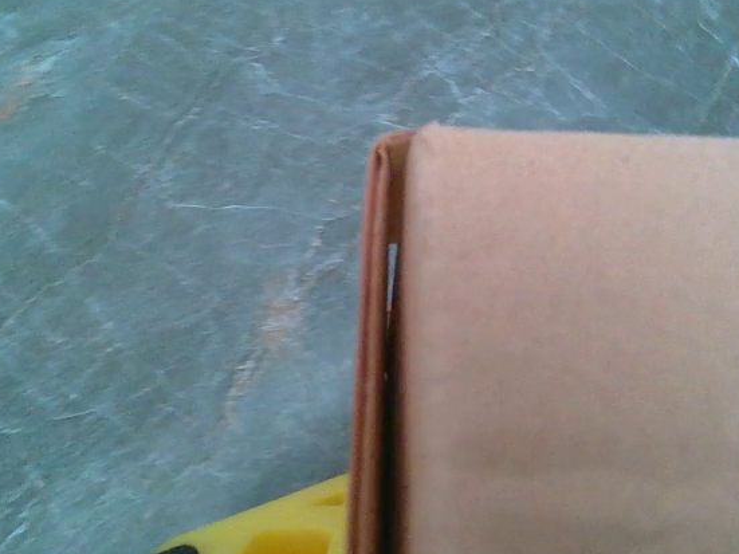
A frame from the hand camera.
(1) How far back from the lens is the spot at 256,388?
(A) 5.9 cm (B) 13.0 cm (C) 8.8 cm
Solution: B
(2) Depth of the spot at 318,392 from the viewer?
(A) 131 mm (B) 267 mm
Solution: A
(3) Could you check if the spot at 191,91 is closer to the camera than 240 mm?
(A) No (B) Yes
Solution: B
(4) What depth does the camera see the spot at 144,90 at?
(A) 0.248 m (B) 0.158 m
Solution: B
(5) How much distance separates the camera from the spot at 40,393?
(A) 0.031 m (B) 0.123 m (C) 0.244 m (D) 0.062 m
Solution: B
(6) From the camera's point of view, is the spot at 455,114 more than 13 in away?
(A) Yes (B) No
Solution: B
